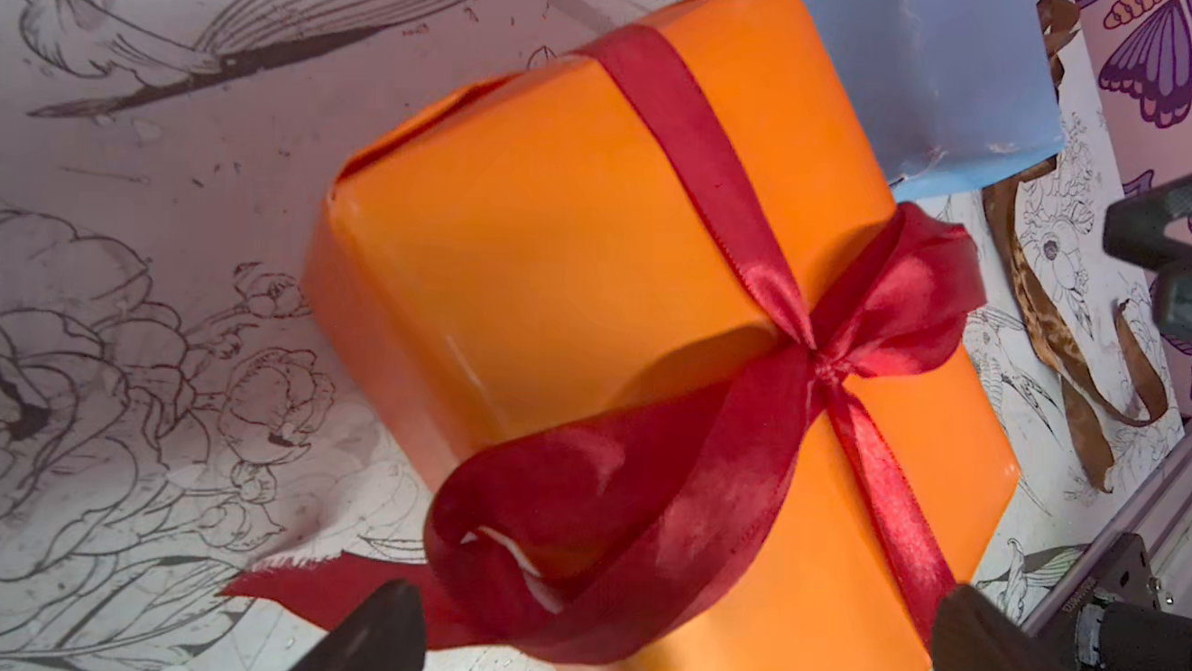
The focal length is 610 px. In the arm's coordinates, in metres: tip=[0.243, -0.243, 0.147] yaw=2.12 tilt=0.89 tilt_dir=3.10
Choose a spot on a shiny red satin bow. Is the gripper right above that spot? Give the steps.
Shiny red satin bow: at (820, 359)
Going straight down, the gripper lands at: (640, 597)
Gap right in the image ≈ 0.053 m
Gap up in the image ≈ 0.042 m
Image right, in the arm's axes = (cos(yaw), sin(yaw)) = (cos(2.12), sin(2.12)) = (-0.522, 0.853)
Image up, in the arm's axes = (-sin(yaw), cos(yaw)) = (-0.853, -0.522)
Move = gap right × image right + gap up × image up = 0.053 × (-0.522, 0.853) + 0.042 × (-0.853, -0.522) = (-0.063, 0.023) m
New position = tip + move = (0.243, -0.243) + (-0.063, 0.023) = (0.180, -0.220) m
Length of the move = √((-0.063)² + 0.023²) = 0.067 m
Lined up (within 0.02 m)? 0.067 ≥ 0.02, so no
